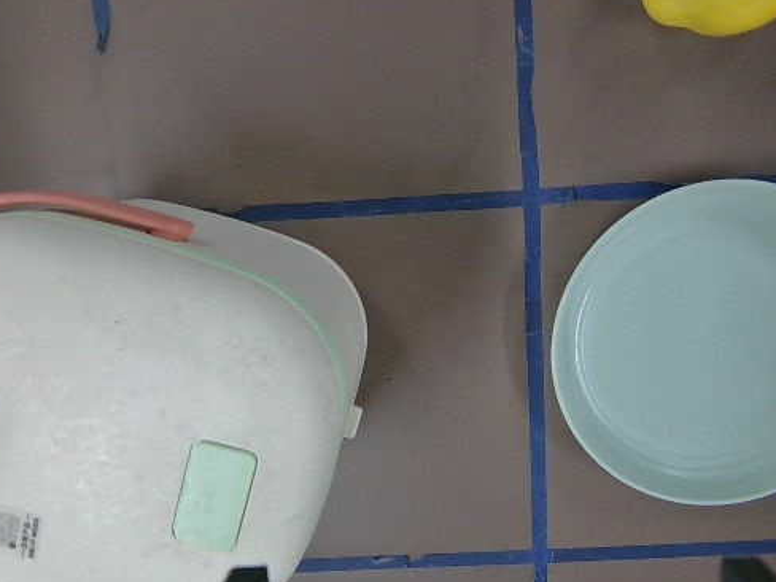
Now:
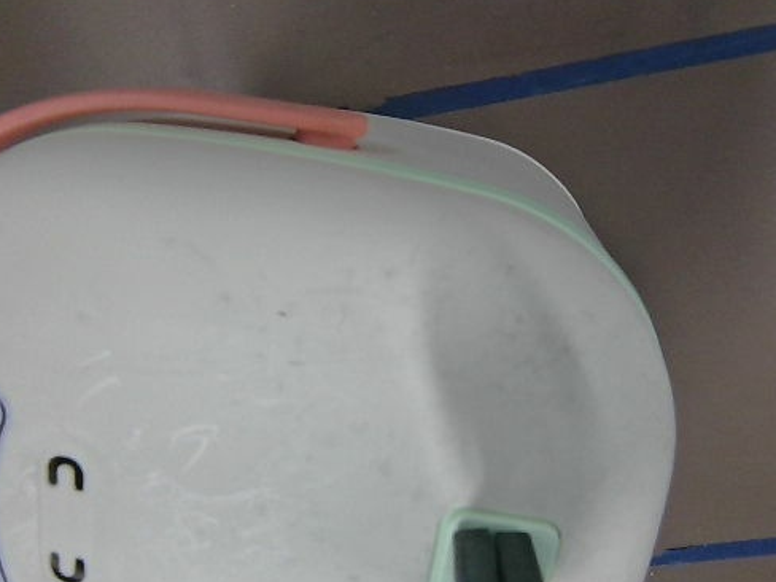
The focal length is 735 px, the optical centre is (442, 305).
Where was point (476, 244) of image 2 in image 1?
[225, 298]
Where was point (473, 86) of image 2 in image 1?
[303, 206]
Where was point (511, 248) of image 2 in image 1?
[243, 302]
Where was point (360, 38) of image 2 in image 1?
[230, 165]
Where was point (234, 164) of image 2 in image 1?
[105, 243]
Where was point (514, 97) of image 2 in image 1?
[330, 216]
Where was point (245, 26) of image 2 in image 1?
[153, 147]
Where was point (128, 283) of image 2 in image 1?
[37, 298]
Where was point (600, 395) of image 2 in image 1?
[282, 384]
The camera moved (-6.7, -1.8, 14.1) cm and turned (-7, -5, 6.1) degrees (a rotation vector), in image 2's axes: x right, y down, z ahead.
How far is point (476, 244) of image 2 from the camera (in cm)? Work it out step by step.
In image 1: (225, 298)
Lens distortion: small
Corrected for the turn = (225, 298) rotated by (7, 5, -6.1) degrees = (288, 228)
Shift in x = 288 − 476 = -188 px
Pixels from centre = 288 − 442 = -154 px
Depth = (focal length × move right − pixels from centre × move ahead) ÷ shift = (735 × (-6.7) − (-154) × 14.1) ÷ (-188) = (-4924.5 − (-2171.4)) ÷ (-188) = -2753.1 ÷ (-188) = 14.6 cm
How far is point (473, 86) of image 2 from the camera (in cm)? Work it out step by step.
In image 1: (303, 206)
Lens distortion: small
Corrected for the turn = (303, 206) rotated by (7, 5, -6.1) degrees = (351, 127)
Shift in x = 351 − 473 = -122 px
Pixels from centre = 351 − 442 = -91 px
Depth = (focal length × move right − pixels from centre × move ahead) ÷ shift = (735 × (-6.7) − (-91) × 14.1) ÷ (-122) = (-4924.5 − (-1283.1)) ÷ (-122) = -3641.4 ÷ (-122) = 29.8 cm
